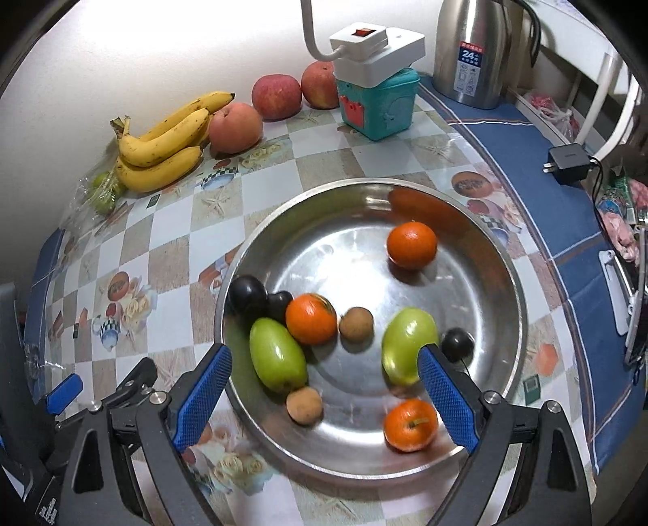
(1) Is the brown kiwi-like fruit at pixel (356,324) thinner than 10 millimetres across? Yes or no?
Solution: No.
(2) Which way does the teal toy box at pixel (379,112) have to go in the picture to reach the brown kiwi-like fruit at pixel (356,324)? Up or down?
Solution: Down.
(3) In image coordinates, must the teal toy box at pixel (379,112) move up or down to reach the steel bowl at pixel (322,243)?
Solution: Down.
